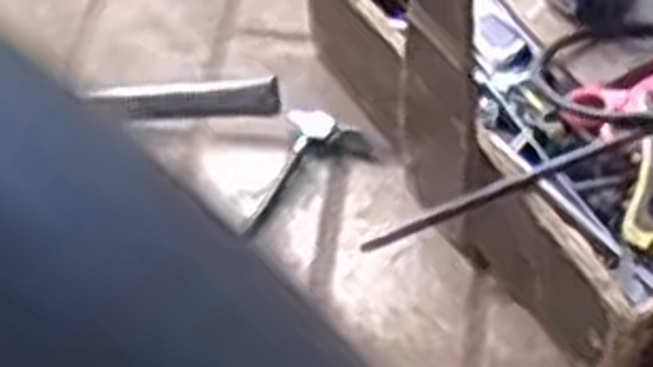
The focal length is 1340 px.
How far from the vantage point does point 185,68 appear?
0.94 m

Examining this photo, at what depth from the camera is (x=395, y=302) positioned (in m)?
0.83

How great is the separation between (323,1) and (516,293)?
9.30 inches

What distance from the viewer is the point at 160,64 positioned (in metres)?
0.95

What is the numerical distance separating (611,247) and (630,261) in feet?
0.05

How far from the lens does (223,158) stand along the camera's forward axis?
89.5 cm

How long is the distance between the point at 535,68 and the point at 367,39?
0.11 meters

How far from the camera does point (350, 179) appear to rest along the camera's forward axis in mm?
888

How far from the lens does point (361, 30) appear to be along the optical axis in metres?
0.86

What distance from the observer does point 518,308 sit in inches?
32.24

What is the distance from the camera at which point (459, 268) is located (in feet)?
2.76

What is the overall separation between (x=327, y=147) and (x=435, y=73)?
157 millimetres

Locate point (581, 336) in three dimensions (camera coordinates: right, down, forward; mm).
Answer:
(146, 88, 762)

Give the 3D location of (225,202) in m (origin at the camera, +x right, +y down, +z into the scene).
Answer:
(-0.064, 0.012, 0.881)

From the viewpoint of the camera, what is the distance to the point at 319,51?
937 millimetres

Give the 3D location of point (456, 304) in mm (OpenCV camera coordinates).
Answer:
(80, 75, 824)
